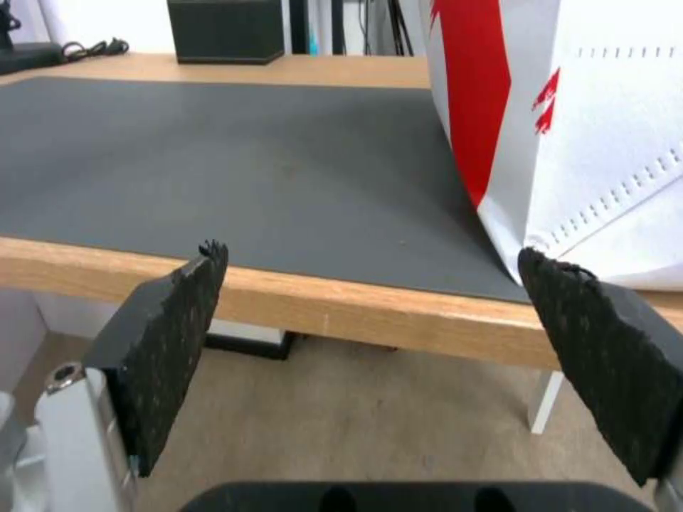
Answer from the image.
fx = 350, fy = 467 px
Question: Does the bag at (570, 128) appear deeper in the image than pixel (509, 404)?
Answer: Nope.

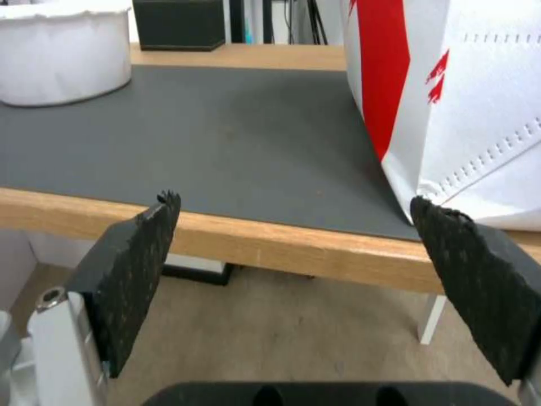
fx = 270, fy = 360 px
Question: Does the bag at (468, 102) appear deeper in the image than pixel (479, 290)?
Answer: Yep.

